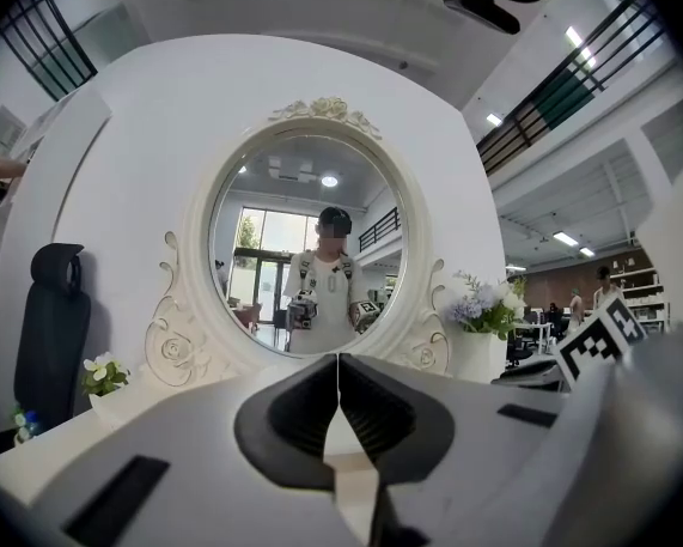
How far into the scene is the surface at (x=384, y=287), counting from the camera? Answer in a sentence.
The surface at (x=384, y=287) sits 39.9 centimeters from the camera.
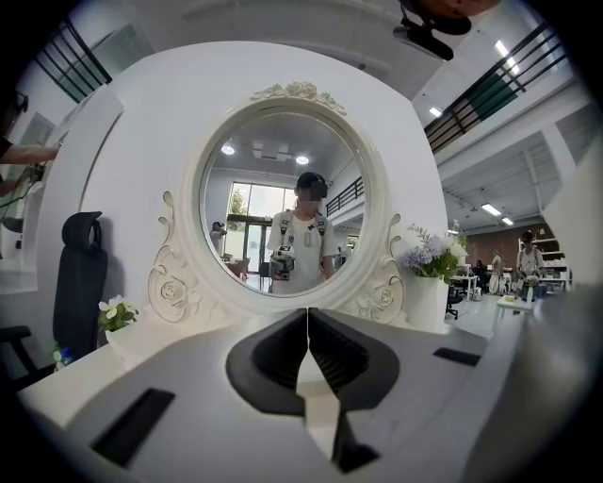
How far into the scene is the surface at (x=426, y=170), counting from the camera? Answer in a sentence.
The surface at (x=426, y=170) sits 45.7 centimeters from the camera.
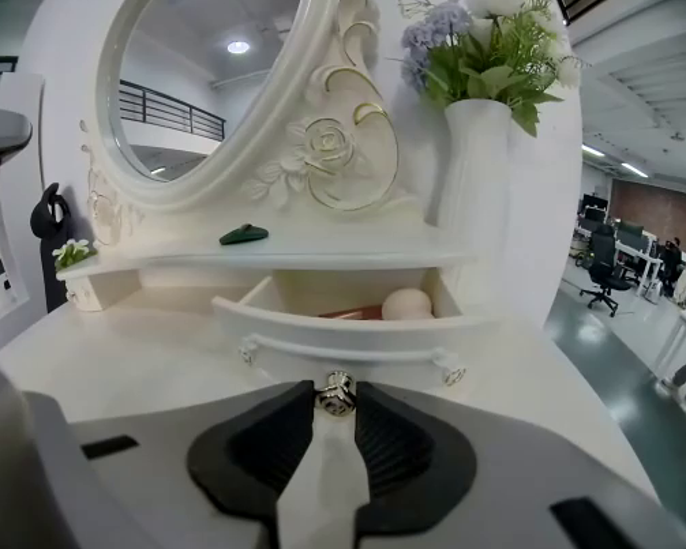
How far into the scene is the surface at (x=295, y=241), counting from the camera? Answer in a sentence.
The surface at (x=295, y=241) sits 19.0 centimeters from the camera.
